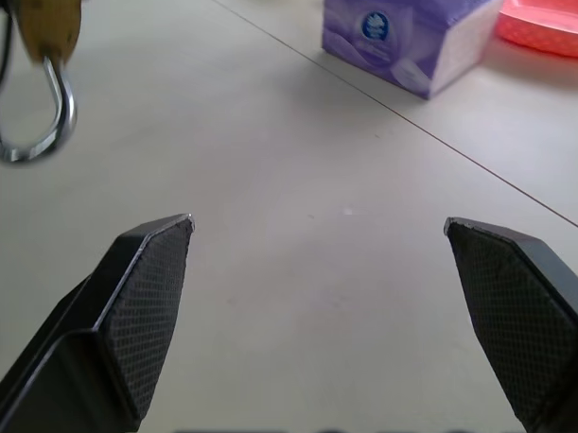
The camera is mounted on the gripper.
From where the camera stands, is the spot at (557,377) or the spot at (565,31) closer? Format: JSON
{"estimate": "spot at (557,377)"}
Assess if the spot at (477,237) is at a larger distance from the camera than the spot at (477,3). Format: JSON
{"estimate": false}
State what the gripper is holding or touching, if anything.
Nothing; the gripper is open and empty.
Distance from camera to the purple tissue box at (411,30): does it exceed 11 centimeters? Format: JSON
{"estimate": true}
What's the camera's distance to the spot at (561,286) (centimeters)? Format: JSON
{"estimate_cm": 6.4}
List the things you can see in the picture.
A purple box, part of a red-pink container, a silver metal hook or loop, and two black gripper fingers on a pale surface.
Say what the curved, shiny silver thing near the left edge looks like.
It looks like a metal hook or loop attached to a brownish-yellow piece.
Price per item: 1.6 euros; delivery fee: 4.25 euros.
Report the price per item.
1.6 euros
